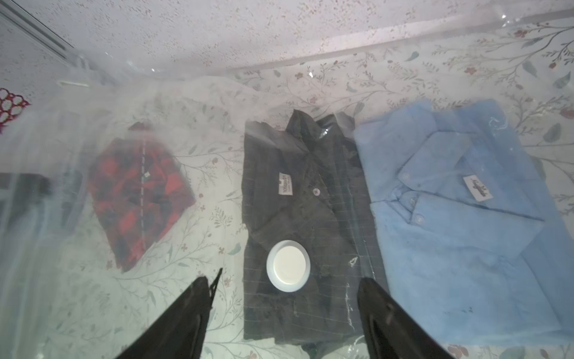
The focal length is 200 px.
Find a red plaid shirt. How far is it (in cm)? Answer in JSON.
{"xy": [138, 188], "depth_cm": 48.2}
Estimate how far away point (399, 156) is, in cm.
31.3
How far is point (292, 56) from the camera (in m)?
0.495
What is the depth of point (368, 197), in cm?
30.1
